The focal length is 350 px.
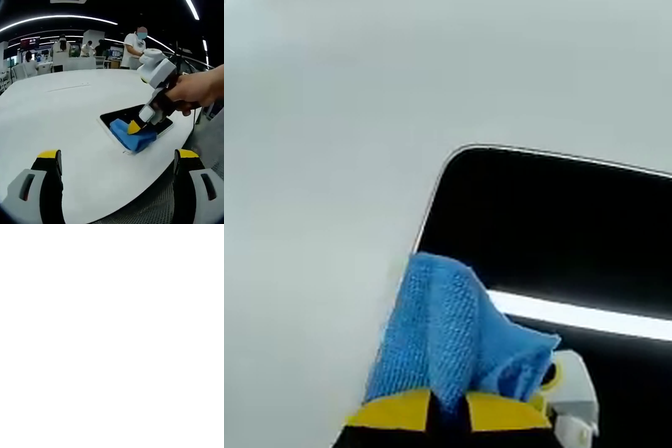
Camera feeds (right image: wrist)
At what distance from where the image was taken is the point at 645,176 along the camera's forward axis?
151mm

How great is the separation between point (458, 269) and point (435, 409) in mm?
49

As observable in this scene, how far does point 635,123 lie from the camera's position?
0.171 m

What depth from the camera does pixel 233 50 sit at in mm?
355

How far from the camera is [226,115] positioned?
11.09 inches

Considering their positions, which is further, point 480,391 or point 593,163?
point 593,163

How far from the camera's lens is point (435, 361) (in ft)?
0.352

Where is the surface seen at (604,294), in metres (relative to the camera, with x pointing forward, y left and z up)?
(0.136, -0.065, -0.029)

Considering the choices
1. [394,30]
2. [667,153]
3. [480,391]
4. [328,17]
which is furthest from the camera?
[328,17]

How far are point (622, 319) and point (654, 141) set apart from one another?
0.322 feet

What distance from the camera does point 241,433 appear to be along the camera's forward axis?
14.9 centimetres

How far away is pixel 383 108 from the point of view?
0.728 ft

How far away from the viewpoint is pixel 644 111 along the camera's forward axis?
0.174 m

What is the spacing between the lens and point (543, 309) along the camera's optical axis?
140 millimetres

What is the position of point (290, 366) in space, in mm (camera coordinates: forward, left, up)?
(161, 82, -75)

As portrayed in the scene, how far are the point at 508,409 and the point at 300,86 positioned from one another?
0.279 metres

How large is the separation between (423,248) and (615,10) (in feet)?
0.775

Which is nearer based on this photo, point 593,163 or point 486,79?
point 593,163

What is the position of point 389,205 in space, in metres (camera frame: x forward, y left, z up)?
(0.188, 0.031, 0.010)

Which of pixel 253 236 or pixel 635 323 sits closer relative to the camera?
pixel 635 323

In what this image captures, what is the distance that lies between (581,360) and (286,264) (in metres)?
0.162

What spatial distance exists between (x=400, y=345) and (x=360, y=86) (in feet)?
0.636

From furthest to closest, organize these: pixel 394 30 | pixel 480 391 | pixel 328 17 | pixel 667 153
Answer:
pixel 328 17 → pixel 394 30 → pixel 667 153 → pixel 480 391
